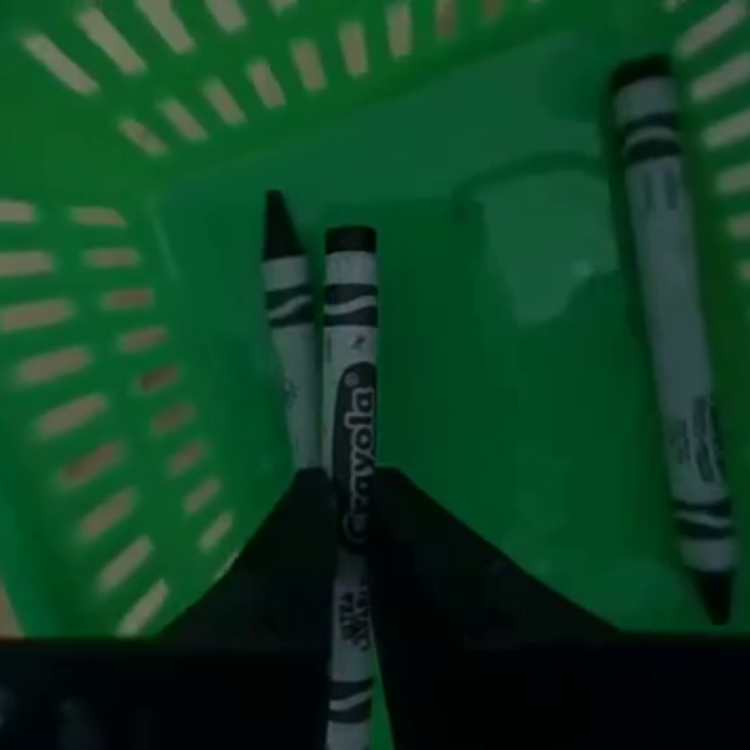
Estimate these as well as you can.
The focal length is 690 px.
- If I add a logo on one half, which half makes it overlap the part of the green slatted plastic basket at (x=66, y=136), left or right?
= left
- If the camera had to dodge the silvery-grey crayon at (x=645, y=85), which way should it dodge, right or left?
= left
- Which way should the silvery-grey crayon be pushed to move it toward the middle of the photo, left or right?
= left
